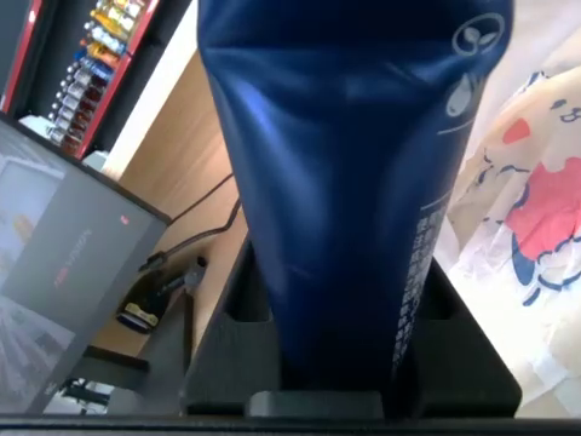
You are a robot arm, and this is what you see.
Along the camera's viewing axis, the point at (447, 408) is 6.5 cm out.
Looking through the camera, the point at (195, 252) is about 56.3 cm away.
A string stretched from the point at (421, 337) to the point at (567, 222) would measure 12.8 cm.
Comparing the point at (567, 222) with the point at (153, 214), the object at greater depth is the point at (153, 214).
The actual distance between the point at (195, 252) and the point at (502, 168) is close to 44.3 cm.
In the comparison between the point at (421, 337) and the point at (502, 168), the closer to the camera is the point at (421, 337).
